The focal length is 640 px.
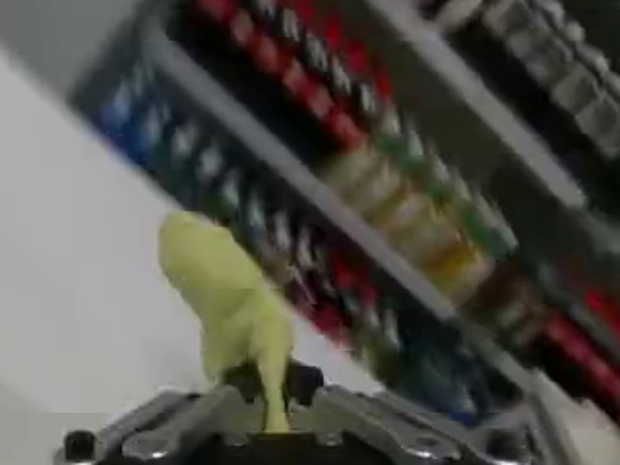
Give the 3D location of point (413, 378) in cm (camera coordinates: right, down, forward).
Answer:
(22.4, 32.4, 146.5)

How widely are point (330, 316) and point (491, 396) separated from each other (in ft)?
1.535

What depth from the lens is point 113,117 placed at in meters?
1.267

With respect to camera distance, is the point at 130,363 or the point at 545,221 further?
the point at 545,221

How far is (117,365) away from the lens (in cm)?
38.3

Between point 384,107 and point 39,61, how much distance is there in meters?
1.081

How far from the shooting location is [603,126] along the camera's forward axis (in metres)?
1.385

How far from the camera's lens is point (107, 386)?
0.364 metres

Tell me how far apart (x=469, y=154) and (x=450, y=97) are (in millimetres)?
162

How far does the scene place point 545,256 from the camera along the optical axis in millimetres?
1406

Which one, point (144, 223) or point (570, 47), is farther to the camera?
point (570, 47)

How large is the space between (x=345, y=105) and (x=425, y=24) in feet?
0.700

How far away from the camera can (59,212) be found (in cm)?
44.6

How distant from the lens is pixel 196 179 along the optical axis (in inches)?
52.28

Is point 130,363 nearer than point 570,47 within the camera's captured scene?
Yes

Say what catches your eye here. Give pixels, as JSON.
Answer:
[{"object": "yellow-green fabric", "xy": [227, 305]}]

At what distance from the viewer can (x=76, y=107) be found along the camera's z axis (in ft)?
3.924

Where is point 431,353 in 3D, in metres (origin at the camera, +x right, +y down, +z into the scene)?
(0.263, 0.269, 1.473)
